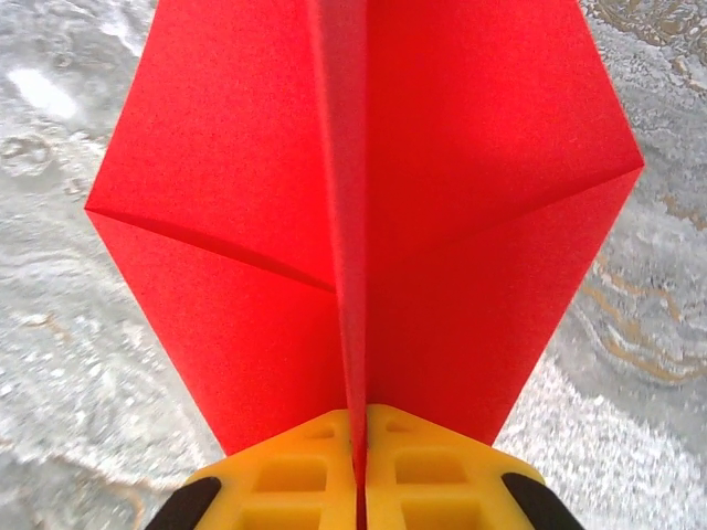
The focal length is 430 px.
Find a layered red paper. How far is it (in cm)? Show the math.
Location: (254, 190)
Opposite edges: (103, 239), (602, 239)
Size in the image = 602 − 103 = 499 px
Actual size ≈ 10.3 cm
Distance = focal length × actual size ÷ size in the image = 430 × 10.3 ÷ 499 = 8.9 cm
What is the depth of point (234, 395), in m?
0.094
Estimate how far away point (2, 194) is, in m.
0.171
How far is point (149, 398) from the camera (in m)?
0.162
